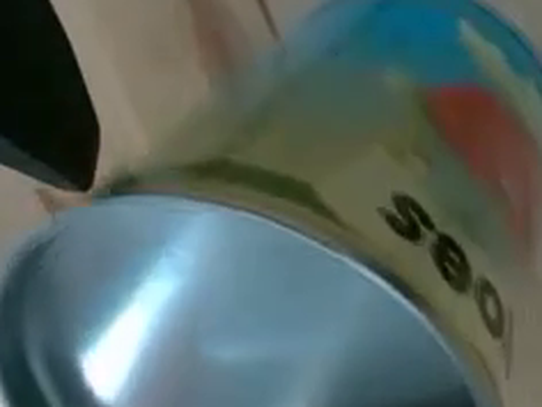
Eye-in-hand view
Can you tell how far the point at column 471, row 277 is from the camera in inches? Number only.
4
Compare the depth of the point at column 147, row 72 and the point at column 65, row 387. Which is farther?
point at column 147, row 72
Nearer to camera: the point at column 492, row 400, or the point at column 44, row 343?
point at column 492, row 400
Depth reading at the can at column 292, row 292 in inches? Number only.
4
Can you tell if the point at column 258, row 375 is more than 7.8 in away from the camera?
nope
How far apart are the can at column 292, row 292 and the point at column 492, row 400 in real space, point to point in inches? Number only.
1
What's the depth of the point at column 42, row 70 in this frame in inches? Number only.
4
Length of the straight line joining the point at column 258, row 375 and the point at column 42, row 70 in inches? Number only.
2
